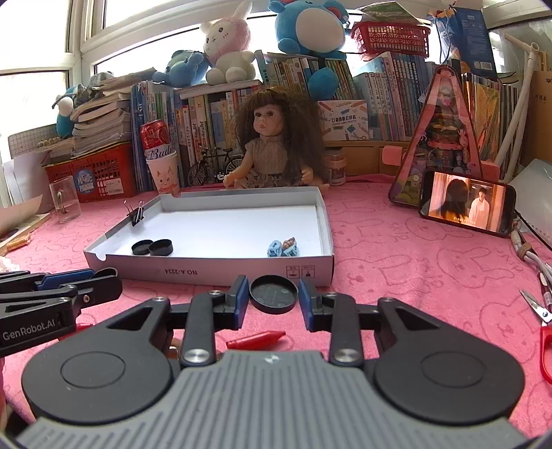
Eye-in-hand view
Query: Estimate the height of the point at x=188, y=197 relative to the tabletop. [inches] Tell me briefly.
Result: Measured up from the tabletop, the point at x=188, y=197 is at 1.0 inches.
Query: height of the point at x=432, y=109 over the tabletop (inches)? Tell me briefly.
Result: Relative to the tabletop, the height of the point at x=432, y=109 is 6.8 inches.
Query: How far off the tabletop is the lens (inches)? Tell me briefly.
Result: The camera is 6.3 inches above the tabletop.
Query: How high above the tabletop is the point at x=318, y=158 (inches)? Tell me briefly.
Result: Measured up from the tabletop, the point at x=318, y=158 is at 2.5 inches.
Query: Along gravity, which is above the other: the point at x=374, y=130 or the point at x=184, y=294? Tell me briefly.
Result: The one that's higher is the point at x=374, y=130.
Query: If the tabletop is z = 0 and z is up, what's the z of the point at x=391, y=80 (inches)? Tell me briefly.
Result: Relative to the tabletop, the height of the point at x=391, y=80 is 9.5 inches.
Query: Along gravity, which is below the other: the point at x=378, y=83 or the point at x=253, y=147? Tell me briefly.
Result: The one that's lower is the point at x=253, y=147.
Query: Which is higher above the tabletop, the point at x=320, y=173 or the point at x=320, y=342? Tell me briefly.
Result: Of the point at x=320, y=173 and the point at x=320, y=342, the point at x=320, y=173 is higher.
